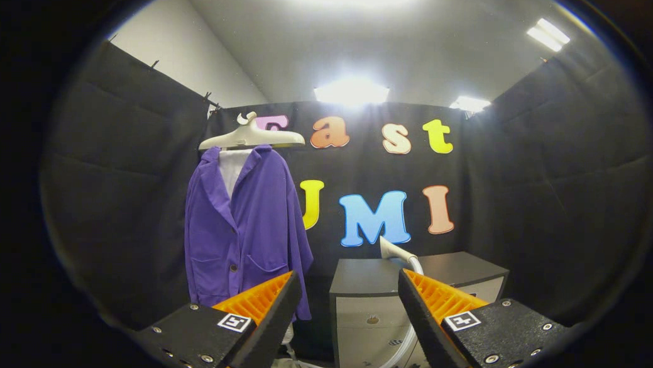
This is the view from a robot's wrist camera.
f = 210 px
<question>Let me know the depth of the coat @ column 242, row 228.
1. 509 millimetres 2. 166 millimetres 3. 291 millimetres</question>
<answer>1</answer>
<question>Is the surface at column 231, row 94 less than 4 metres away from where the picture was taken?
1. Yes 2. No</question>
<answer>1</answer>
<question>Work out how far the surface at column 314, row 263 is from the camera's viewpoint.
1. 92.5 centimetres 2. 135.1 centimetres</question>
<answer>1</answer>
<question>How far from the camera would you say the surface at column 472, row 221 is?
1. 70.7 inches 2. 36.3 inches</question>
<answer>2</answer>
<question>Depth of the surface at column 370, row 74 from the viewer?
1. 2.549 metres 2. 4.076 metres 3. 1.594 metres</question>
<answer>1</answer>
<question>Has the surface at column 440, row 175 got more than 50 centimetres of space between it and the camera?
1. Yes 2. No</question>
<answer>1</answer>
